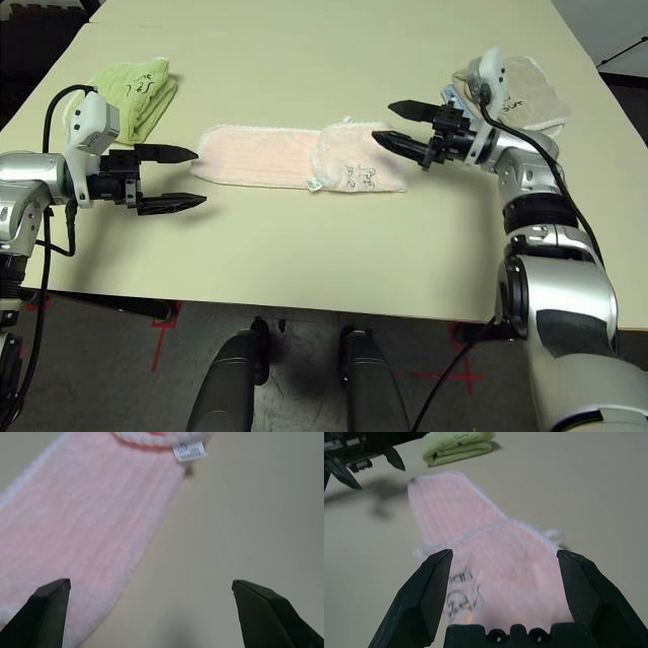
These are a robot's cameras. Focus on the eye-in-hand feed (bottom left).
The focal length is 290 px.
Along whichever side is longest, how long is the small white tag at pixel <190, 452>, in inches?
close to 1.1 inches
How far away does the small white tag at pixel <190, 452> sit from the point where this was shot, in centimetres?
Estimated at 25.6 centimetres.
